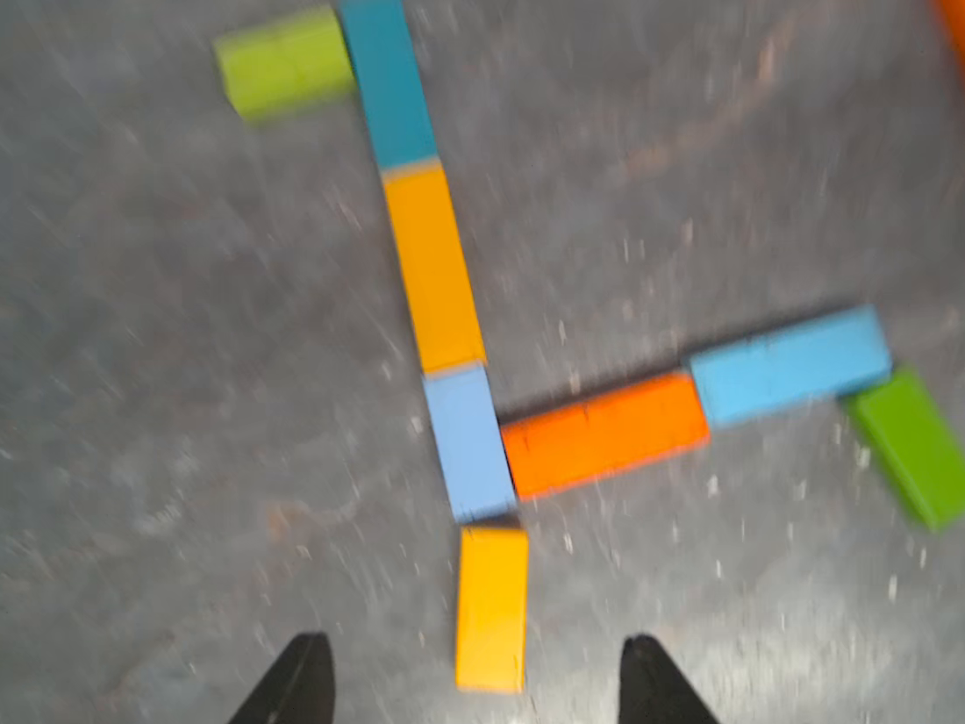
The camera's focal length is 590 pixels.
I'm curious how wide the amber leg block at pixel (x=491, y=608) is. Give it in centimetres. around 3.0 centimetres
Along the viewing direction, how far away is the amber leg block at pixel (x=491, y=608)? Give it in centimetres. around 25.2 centimetres
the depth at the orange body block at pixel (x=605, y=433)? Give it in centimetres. around 26.2 centimetres
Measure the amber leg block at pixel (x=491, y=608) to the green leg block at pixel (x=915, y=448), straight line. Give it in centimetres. around 19.7 centimetres
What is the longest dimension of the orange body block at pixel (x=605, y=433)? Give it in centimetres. around 8.9 centimetres
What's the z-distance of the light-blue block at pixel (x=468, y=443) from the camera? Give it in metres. around 0.262 metres
